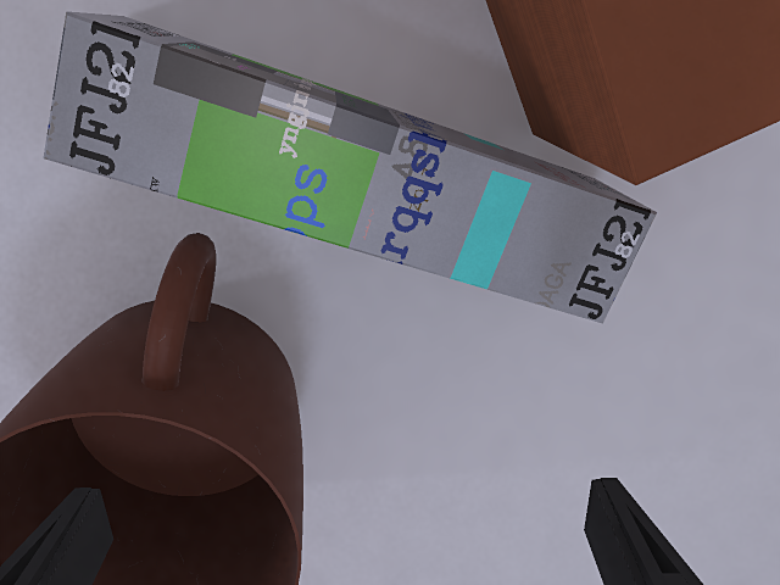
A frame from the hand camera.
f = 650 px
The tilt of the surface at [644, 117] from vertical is 90 degrees.
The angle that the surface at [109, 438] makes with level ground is 0 degrees.
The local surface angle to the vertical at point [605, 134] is 0 degrees.
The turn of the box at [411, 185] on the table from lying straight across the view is 19 degrees.
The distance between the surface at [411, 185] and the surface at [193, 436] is 15 cm.
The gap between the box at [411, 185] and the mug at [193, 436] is 1 cm.
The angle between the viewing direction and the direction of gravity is 22 degrees.
